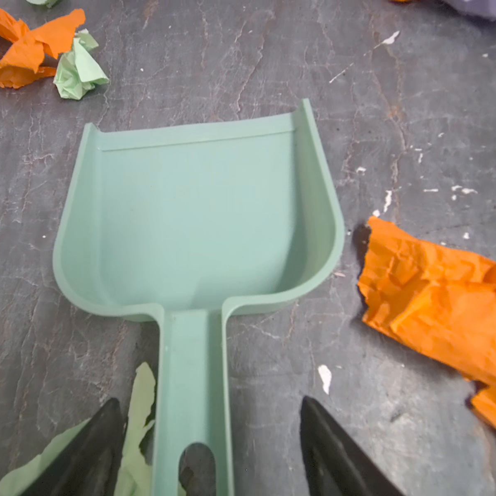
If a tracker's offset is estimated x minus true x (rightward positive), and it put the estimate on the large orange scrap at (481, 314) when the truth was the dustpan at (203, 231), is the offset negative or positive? Positive
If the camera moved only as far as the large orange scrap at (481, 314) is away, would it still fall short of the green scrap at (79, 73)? Yes
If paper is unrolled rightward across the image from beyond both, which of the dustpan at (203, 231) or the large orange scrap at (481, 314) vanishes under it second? The large orange scrap
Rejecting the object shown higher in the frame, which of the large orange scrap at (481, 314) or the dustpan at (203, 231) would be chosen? The large orange scrap
